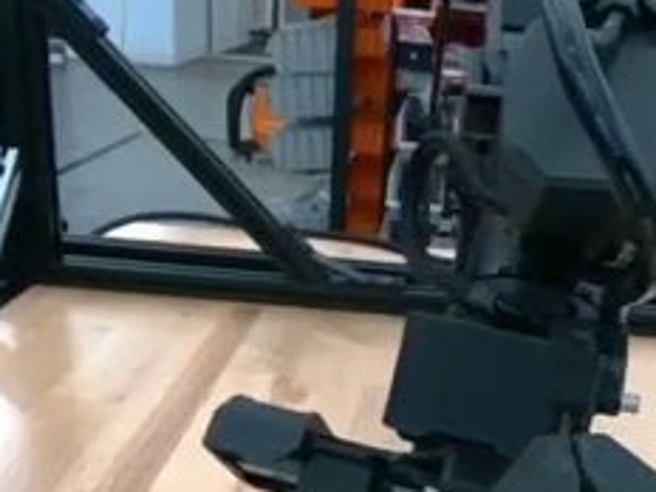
Out of point (250, 106) and point (589, 349), which is closer in? point (589, 349)
Checking: how far is point (55, 29) from my camera right now in cm? Just the number. 69.5
Estimate the real-world distance between point (134, 224) and point (589, 349). Give it in cm. Just the number. 65.5
How far away from the viewer does point (15, 236) sit in cm? Just the number. 73.0
Depth estimate for point (374, 465), please. Give it in cm. Just the number. 28.3
Straight-line distance, point (250, 106) to point (55, 29) in cm? Just the number. 326.1
Depth of point (134, 224) from the viewer in cm? Just the number. 85.6
I need the actual distance from point (374, 465) to point (357, 371), not the on-screen one. Give it in cm. Just the number. 32.9
